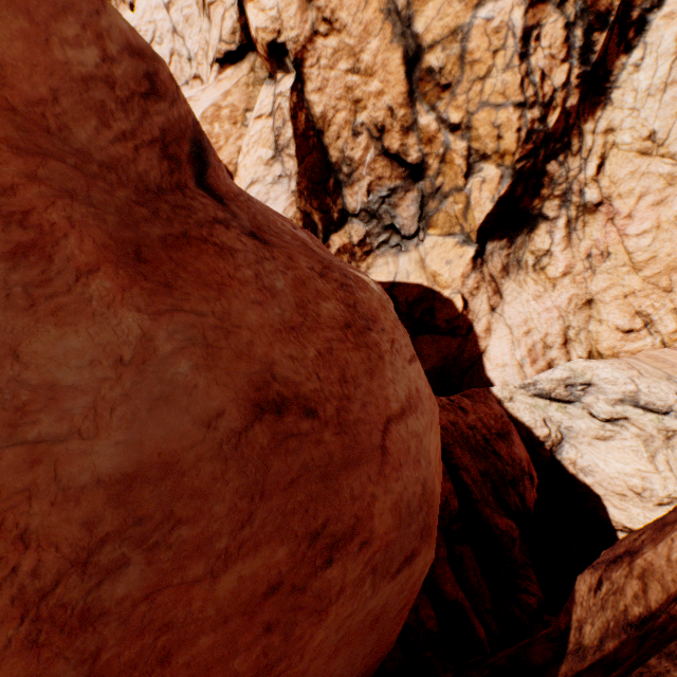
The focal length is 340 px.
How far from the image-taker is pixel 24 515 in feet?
4.19

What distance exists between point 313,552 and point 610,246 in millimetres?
19220

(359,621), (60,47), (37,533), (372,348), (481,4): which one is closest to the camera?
(37,533)

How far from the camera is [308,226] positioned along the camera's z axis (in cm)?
1736

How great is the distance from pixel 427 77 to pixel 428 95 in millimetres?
641

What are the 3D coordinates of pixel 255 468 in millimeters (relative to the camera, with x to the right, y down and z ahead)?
(-477, 744, 1944)

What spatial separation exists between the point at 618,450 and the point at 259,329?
15740 millimetres

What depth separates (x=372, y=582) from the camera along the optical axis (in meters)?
2.50

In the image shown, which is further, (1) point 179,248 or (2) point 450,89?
(2) point 450,89

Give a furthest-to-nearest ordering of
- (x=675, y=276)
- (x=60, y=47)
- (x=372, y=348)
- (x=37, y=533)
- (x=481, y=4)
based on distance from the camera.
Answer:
(x=675, y=276) > (x=481, y=4) > (x=372, y=348) > (x=60, y=47) > (x=37, y=533)

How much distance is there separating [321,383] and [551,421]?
14706 mm

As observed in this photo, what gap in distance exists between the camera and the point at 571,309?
15977 millimetres

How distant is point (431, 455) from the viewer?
150 inches

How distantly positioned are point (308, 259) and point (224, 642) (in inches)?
123

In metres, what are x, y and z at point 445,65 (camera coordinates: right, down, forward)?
(4.42, -11.26, 13.94)

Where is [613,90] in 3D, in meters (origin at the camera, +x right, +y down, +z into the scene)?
(11.66, -10.53, 14.38)

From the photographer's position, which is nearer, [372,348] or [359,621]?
[359,621]

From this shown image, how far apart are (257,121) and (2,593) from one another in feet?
69.7

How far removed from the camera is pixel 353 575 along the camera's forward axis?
7.77 feet

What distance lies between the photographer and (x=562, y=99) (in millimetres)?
13711

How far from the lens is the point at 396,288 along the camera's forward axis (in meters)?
17.9

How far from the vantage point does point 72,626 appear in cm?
139

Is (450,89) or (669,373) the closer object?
(669,373)
